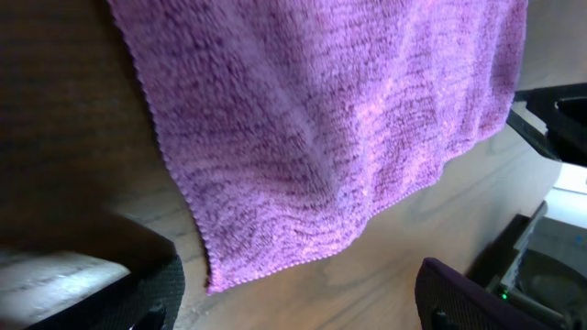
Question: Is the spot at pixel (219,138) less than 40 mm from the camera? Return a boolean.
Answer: False

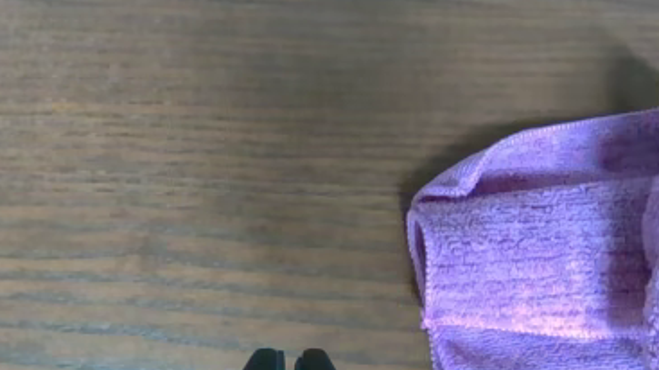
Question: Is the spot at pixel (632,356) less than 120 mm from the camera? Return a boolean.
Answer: False

